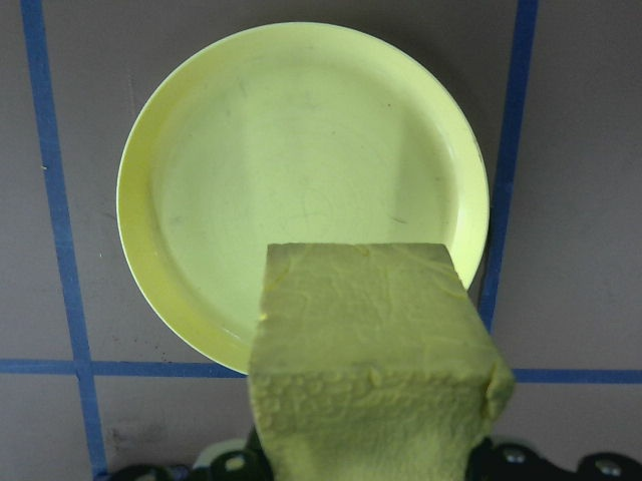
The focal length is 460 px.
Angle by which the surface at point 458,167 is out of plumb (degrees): 59
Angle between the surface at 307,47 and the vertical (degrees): 56
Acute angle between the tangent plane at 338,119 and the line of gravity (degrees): 89
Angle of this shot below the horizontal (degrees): 72
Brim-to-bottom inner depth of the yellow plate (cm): 1.5
